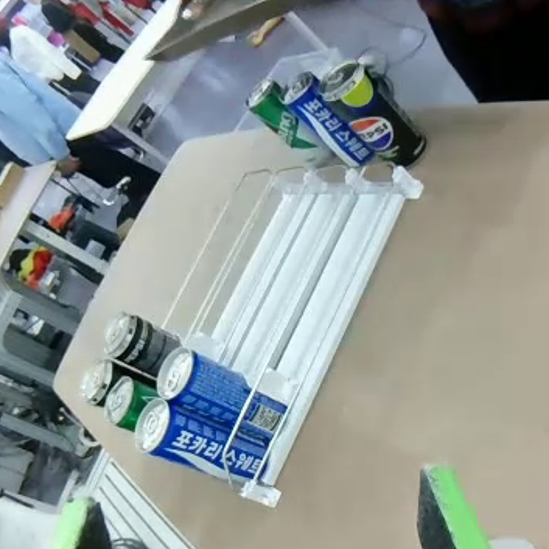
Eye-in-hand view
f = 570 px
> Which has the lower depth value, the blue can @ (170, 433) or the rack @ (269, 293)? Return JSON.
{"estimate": "blue can"}
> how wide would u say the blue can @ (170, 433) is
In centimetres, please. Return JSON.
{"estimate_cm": 4.9}
